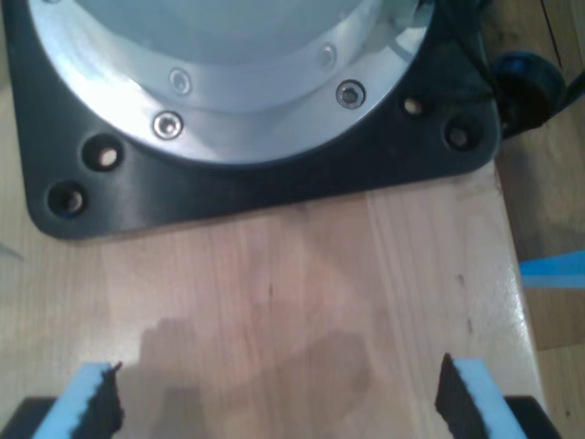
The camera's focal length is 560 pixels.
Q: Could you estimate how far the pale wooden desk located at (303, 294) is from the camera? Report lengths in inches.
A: 6.8 inches.
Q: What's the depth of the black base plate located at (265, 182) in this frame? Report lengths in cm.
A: 15.9 centimeters.
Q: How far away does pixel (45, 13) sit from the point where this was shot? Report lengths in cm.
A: 16.3 centimeters.
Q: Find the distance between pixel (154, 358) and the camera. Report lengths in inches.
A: 6.7 inches.
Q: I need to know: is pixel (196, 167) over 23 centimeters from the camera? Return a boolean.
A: False
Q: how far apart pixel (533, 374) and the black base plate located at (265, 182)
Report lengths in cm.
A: 10.1 centimeters.
